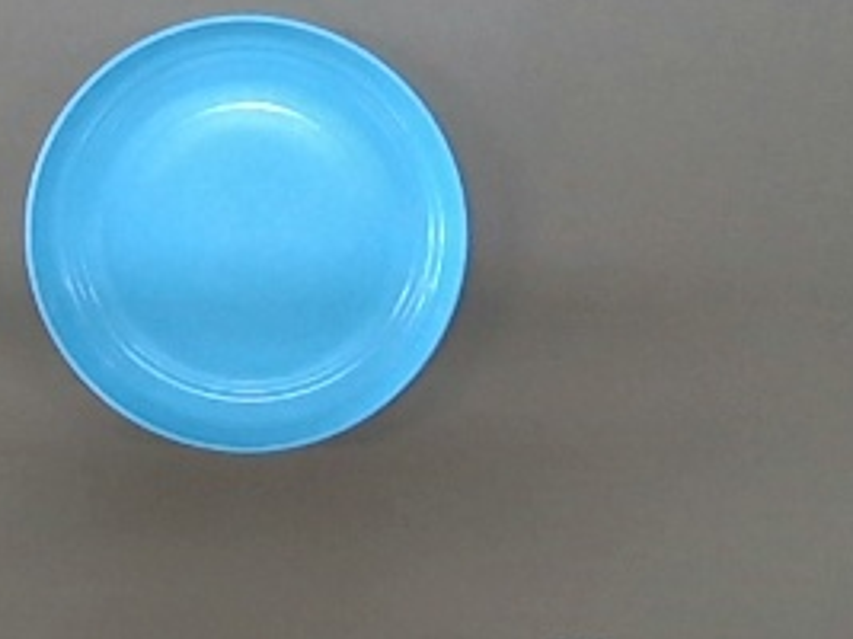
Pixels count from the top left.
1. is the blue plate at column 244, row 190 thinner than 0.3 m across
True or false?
true
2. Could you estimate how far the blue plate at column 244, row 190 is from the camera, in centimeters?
56.5 cm
